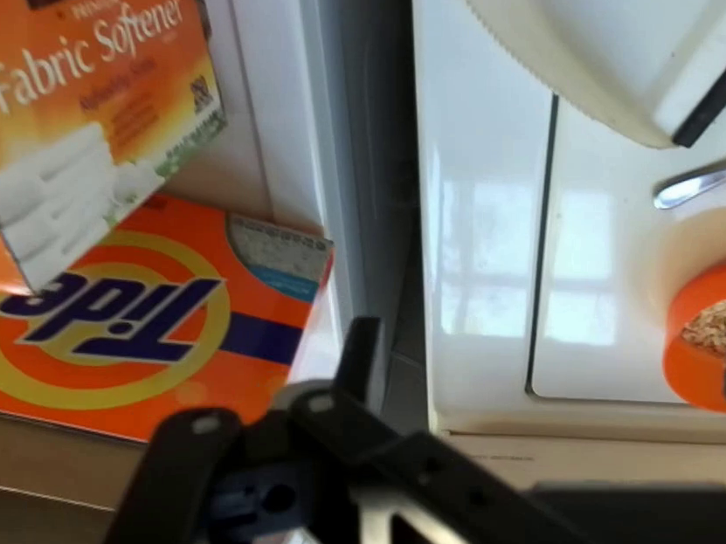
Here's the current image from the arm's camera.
Depth comparison between point <722, 79> and point <217, 434>: which is farther? Format: JSON
Answer: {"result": "point <722, 79>"}
For point <4, 200> and point <200, 457>, which is farther from the camera? Format: JSON
Answer: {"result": "point <4, 200>"}
Say the depth of point <651, 220>. I need it in inches. Format: JSON
Answer: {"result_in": 15.9}
Give an estimate of the distance between point <671, 109> and point <651, 220>. I need it in inches. Format: JSON
Answer: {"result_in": 3.2}
Find which of point <671, 109> and point <705, 492> lies farther from the camera. Format: JSON
Answer: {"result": "point <671, 109>"}
